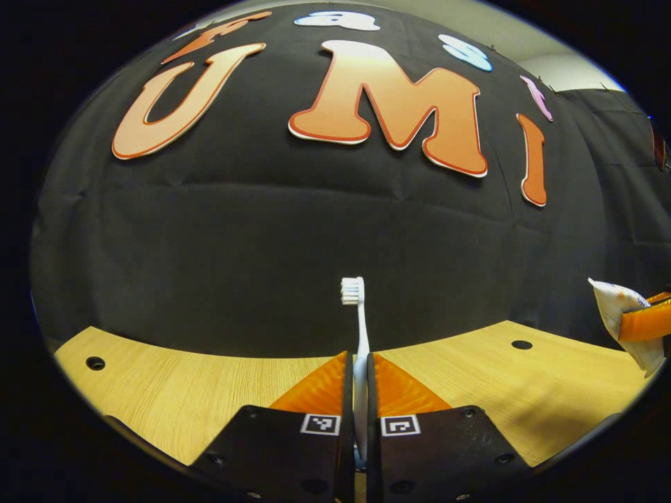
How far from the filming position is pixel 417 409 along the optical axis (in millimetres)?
67

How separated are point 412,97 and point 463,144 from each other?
0.14m

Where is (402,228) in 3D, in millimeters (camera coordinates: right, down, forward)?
(106, -43, 342)

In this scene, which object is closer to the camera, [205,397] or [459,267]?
[205,397]

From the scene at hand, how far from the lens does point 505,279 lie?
44.9 centimetres

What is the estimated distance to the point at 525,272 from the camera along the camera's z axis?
1.545 feet

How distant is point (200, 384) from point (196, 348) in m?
0.08

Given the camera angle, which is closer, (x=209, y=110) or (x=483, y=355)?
(x=209, y=110)

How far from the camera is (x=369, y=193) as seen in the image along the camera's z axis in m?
0.32

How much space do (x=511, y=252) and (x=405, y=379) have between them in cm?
53.0

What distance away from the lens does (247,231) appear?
29.0 centimetres

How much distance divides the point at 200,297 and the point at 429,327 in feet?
1.41

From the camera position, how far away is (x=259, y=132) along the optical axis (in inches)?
10.36

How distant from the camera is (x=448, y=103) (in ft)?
0.99

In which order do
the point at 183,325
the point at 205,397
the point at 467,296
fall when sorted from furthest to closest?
the point at 467,296 > the point at 183,325 > the point at 205,397

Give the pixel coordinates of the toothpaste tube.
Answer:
[614,308]

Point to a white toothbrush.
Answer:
[361, 293]

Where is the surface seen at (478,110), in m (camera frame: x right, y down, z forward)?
(0.309, -0.366, 0.326)

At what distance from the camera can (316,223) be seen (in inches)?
12.23
